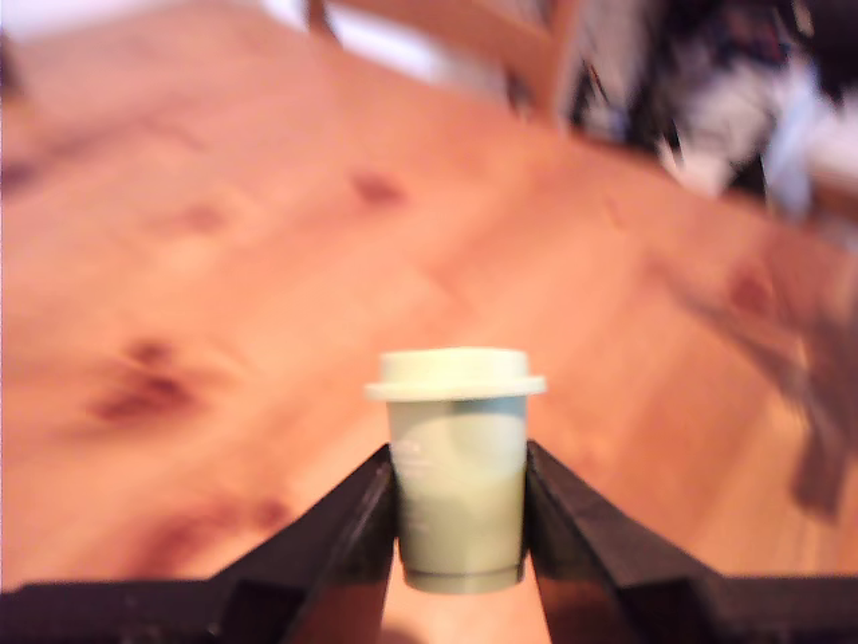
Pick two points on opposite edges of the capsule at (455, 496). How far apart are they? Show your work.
Real size ~ 4.3 cm
Edges: (455, 348), (455, 593)
Size in the image = 593 - 348 = 245 px
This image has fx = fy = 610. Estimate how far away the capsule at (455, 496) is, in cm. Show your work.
Depth = focal length * real size / size in the image = 610 * 4.3 / 245 = 10.7 cm
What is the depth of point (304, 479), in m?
0.247
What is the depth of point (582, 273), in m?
0.345
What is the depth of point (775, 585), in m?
0.056
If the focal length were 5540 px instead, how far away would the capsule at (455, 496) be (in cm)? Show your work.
Depth = focal length * real size / size in the image = 5540 * 4.3 / 245 = 97.2 cm
